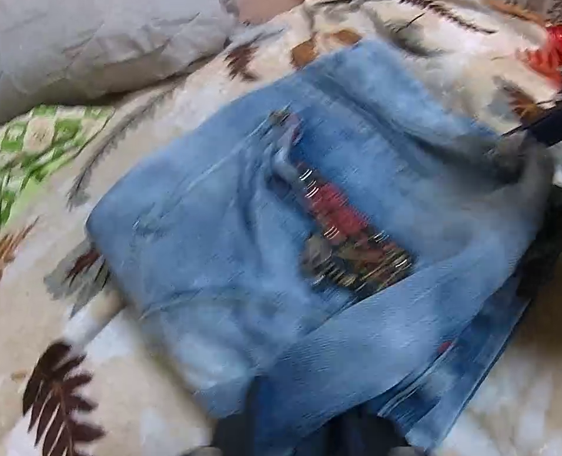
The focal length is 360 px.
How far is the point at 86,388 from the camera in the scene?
17.6cm

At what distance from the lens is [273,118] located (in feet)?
0.600

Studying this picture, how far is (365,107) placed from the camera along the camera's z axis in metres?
0.176

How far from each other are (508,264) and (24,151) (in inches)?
19.79

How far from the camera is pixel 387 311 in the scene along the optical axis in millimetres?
98

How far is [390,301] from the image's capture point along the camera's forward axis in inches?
3.92

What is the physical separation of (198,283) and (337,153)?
8.3 cm

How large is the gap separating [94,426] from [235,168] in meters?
0.157

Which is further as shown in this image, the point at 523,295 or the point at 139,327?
the point at 139,327

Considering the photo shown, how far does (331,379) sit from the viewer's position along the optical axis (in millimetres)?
94

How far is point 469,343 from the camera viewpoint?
12.5cm

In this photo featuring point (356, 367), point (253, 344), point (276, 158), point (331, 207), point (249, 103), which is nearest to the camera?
point (356, 367)

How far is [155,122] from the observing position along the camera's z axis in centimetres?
38.3

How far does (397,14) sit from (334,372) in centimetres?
57.1

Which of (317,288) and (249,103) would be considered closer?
(317,288)

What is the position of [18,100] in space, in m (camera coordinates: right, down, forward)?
(-0.350, -0.192, 0.371)

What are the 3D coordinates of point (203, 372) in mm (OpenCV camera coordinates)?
(-29, 52, 123)

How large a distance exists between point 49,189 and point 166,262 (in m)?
0.315

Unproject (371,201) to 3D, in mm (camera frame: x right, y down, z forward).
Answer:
(35, -11, 140)

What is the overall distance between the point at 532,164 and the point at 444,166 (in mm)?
39

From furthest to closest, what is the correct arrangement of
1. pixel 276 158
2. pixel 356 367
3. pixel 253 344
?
pixel 276 158, pixel 253 344, pixel 356 367

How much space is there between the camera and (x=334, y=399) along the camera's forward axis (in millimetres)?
93
